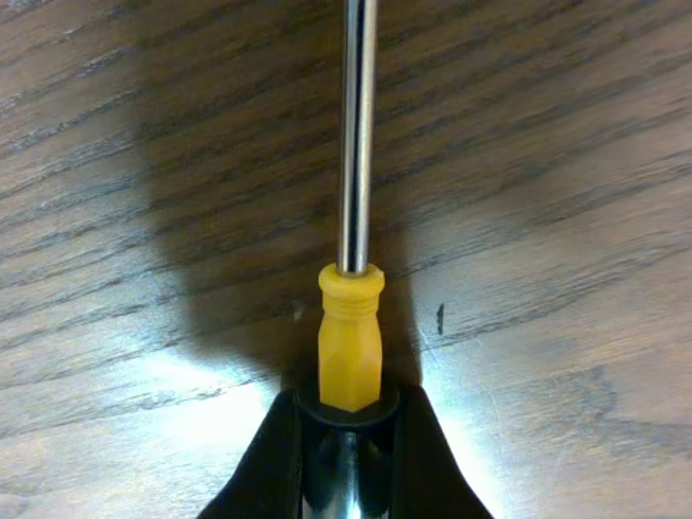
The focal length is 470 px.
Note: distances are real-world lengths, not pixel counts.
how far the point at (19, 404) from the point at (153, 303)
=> About 1.6 in
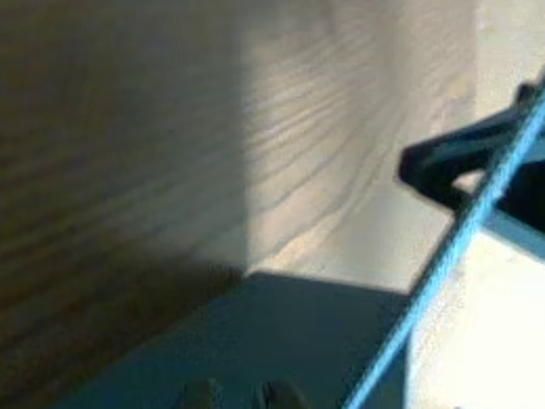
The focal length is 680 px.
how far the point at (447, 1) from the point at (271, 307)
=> About 20.5 in
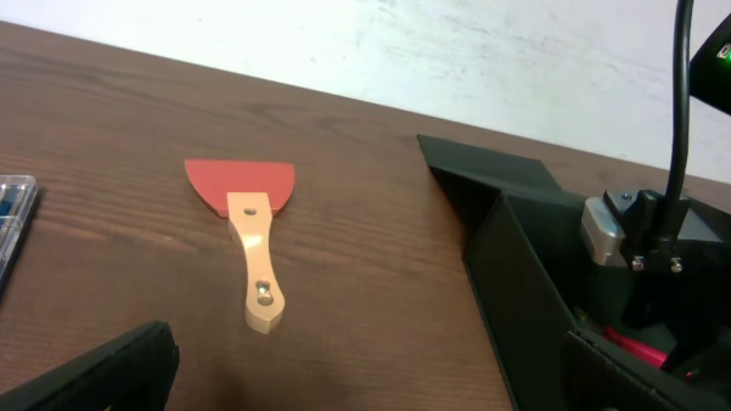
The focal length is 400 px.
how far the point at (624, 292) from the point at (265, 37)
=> About 19.6 in
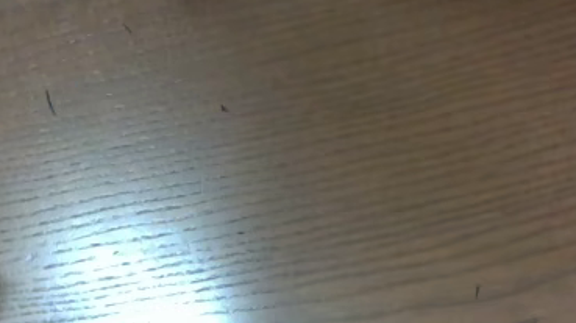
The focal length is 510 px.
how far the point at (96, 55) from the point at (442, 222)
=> About 6.6 in
